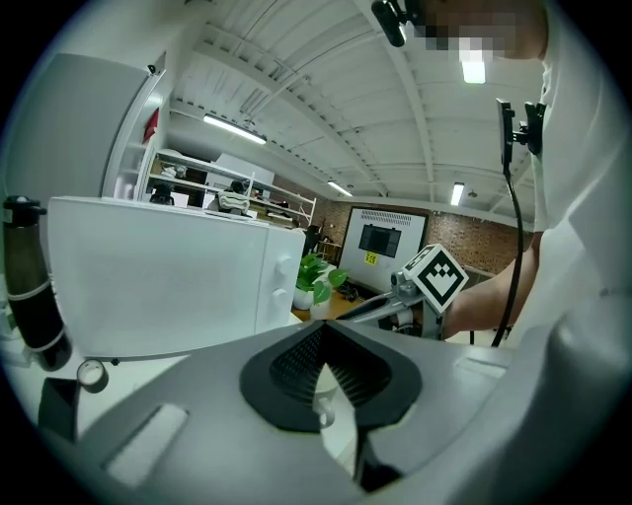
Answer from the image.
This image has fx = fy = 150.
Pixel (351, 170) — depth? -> Roughly 382 centimeters from the viewpoint.
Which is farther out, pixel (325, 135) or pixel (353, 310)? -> Pixel (325, 135) is the farther one.
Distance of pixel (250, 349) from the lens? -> Pixel (250, 349) sits about 6 centimeters away.
